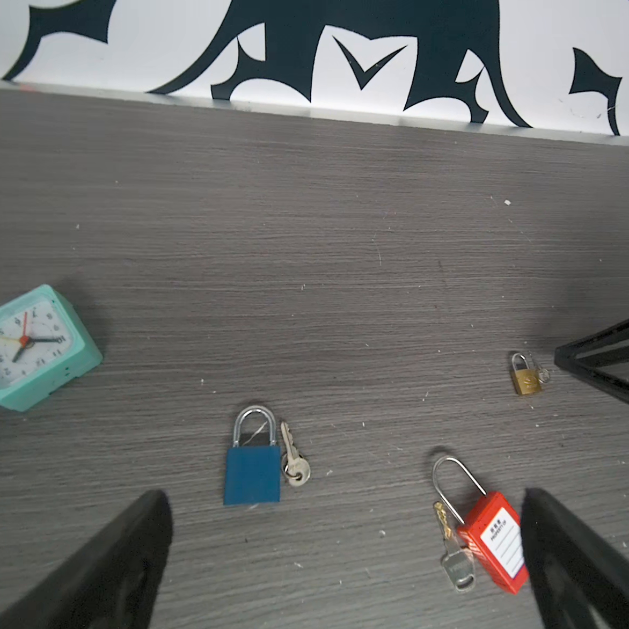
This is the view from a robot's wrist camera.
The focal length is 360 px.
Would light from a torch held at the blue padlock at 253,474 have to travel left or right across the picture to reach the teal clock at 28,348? left
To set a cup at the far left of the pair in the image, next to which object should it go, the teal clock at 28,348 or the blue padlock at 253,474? the teal clock
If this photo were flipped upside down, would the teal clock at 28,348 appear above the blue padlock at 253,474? no
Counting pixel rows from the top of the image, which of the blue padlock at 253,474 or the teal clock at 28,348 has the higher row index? the blue padlock
